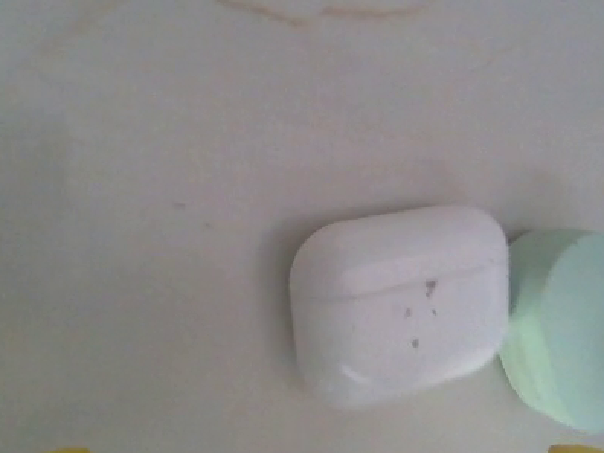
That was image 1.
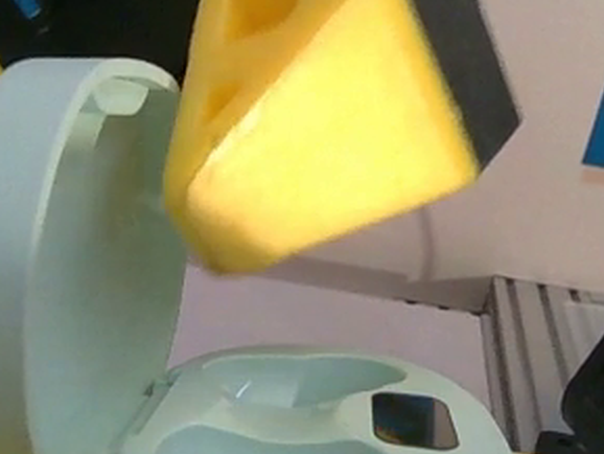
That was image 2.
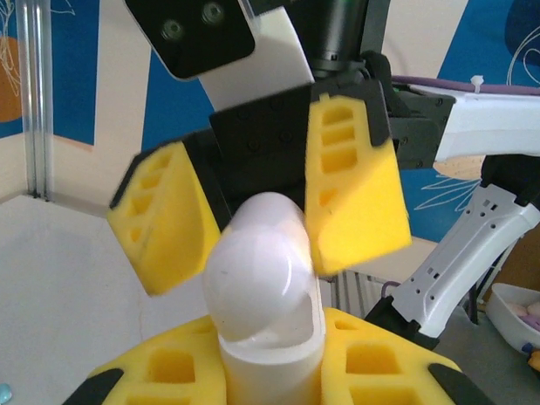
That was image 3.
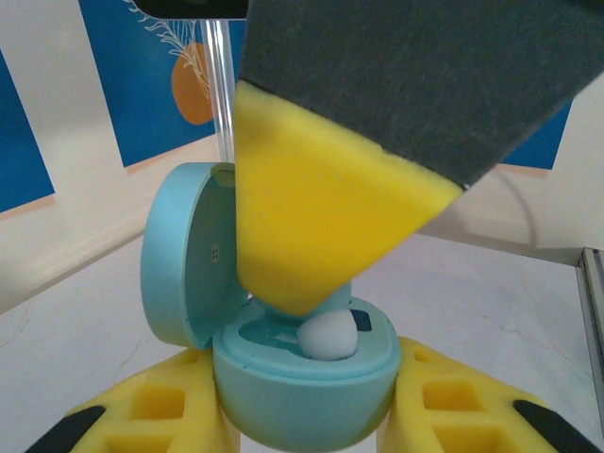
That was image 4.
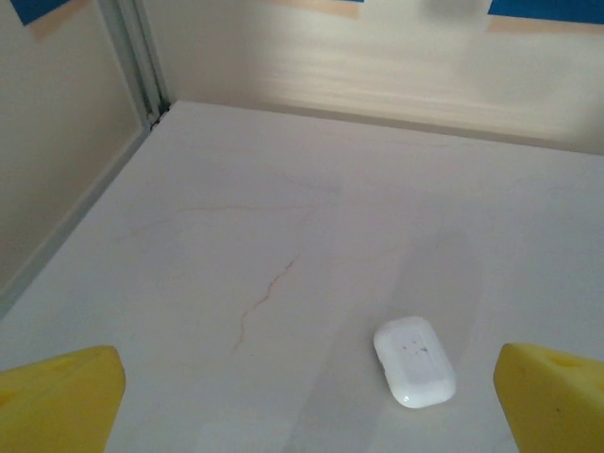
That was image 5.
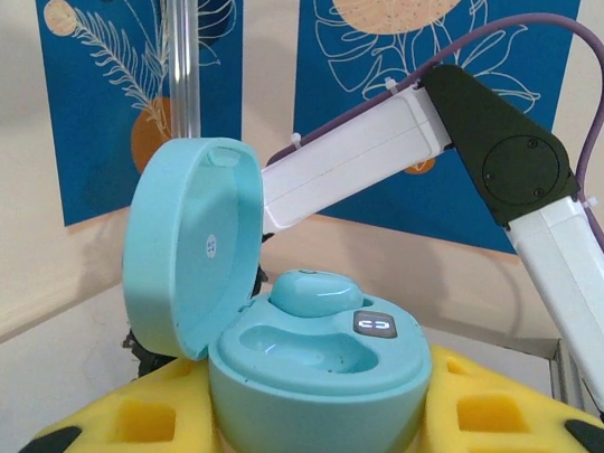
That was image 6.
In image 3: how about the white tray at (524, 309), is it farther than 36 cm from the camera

yes

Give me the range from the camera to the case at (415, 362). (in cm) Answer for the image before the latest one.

It's 24 cm away.

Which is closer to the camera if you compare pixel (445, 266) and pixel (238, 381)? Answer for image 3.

Pixel (238, 381), by the look of it.

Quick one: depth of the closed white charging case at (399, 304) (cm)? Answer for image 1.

Maybe 13 cm.

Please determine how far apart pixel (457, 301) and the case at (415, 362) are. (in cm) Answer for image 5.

Best guess: 8 cm.

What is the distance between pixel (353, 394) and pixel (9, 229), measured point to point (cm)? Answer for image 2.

About 5 cm.

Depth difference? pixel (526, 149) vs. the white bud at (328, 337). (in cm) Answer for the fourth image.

Close to 53 cm.

